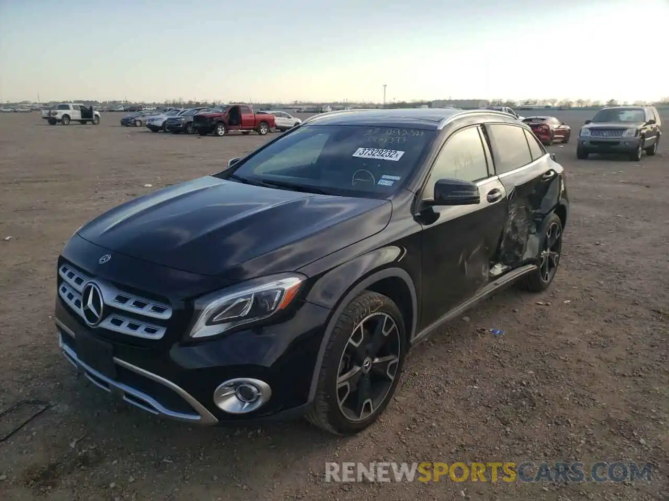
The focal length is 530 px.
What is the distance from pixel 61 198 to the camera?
9.69m

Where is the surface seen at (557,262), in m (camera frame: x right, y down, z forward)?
(2.30, 0.13, 5.43)

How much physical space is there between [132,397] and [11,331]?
2.23 meters

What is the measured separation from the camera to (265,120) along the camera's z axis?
1250 inches

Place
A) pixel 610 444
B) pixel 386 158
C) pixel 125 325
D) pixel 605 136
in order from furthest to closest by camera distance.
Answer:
pixel 605 136
pixel 386 158
pixel 610 444
pixel 125 325

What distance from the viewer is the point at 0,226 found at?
748 centimetres

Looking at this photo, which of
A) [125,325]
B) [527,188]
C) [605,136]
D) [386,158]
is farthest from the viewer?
[605,136]

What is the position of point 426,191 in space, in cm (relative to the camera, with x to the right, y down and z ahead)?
(58, -38, 334)

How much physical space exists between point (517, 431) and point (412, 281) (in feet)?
3.48

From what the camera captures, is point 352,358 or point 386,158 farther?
point 386,158

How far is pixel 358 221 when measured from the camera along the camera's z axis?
2.91m

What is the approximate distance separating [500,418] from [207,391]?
1.81 meters

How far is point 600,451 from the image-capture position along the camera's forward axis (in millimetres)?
2900

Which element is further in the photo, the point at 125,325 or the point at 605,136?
the point at 605,136

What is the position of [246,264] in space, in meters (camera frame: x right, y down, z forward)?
(-0.42, 0.07, 2.49)

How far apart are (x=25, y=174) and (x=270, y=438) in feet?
41.6

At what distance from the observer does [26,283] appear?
5.19 meters

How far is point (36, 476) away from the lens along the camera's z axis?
8.53ft

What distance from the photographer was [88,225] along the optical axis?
3211 millimetres

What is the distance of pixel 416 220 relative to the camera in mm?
3199

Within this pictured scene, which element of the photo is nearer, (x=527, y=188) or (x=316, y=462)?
(x=316, y=462)

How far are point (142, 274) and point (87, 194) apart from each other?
27.8 ft

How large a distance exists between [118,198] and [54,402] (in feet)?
23.3
